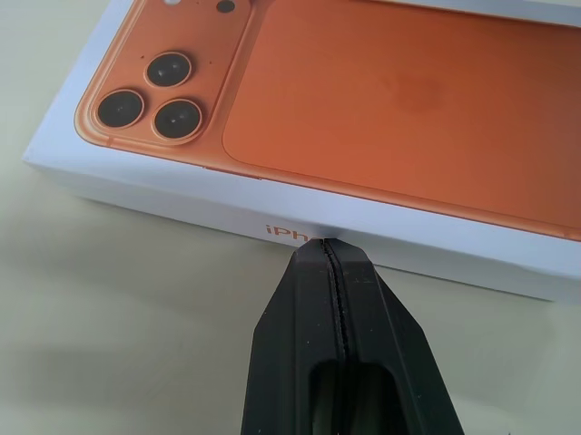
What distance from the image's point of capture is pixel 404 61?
0.107m

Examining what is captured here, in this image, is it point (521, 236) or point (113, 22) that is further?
point (113, 22)

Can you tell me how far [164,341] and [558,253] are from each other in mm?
108

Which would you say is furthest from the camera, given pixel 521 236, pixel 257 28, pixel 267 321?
pixel 257 28

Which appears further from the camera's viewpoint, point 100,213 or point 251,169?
point 100,213

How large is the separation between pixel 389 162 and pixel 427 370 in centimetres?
5.4

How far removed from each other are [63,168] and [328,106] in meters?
0.077

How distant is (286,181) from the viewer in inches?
3.71

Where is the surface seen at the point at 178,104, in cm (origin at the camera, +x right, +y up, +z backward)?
(-3.3, 3.4, -10.5)

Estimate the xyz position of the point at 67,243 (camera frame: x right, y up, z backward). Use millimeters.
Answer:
(-76, -8, -120)

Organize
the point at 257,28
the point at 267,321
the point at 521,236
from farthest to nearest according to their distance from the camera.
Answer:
1. the point at 257,28
2. the point at 521,236
3. the point at 267,321

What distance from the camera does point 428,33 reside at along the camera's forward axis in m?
0.111

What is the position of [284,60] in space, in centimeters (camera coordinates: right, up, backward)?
(-0.2, 4.9, -10.9)

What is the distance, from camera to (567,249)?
8.6 centimetres

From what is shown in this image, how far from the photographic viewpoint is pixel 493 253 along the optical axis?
3.38 inches

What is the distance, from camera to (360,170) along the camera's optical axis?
94mm

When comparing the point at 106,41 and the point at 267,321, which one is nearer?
the point at 267,321

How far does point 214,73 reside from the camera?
109 millimetres

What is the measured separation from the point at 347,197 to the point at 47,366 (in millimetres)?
99

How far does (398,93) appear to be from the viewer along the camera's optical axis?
10.3cm

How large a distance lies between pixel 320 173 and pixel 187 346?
0.063 meters

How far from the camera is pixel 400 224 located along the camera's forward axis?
89mm

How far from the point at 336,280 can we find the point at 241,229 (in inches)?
1.81
